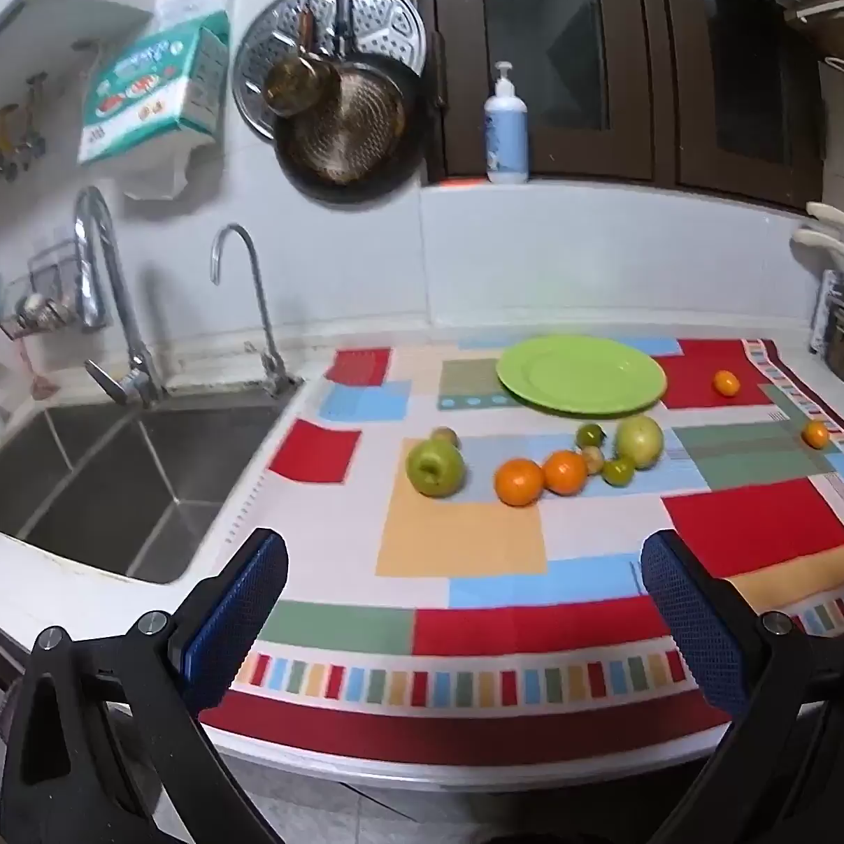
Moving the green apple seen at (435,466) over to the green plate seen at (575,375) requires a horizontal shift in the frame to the right.
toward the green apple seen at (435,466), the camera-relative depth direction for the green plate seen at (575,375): closer
